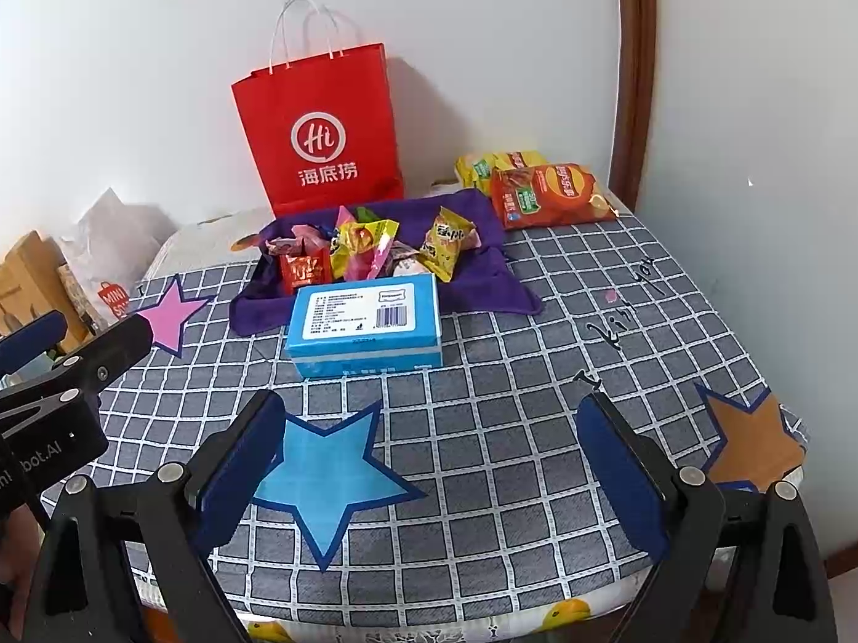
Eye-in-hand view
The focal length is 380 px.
blue box position in the image: 365,323
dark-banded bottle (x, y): Not in this picture.
red paper bag (x, y): 319,135
grey checked cloth position in the image: 517,394
